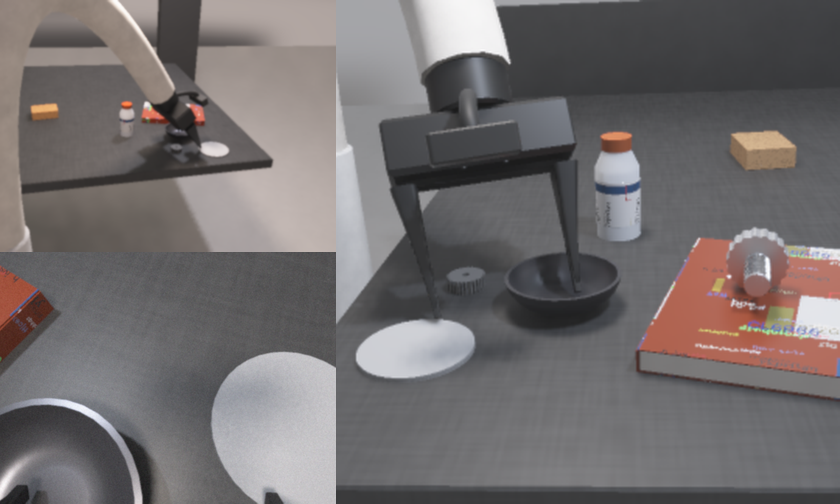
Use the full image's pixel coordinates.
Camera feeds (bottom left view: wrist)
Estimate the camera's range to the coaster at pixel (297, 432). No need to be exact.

12 centimetres

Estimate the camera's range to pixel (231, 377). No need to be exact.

14 centimetres

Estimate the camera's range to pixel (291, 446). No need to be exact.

12 centimetres

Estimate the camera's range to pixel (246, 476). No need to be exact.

12 centimetres

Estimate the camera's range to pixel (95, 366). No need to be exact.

15 centimetres

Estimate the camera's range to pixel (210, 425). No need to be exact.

13 centimetres

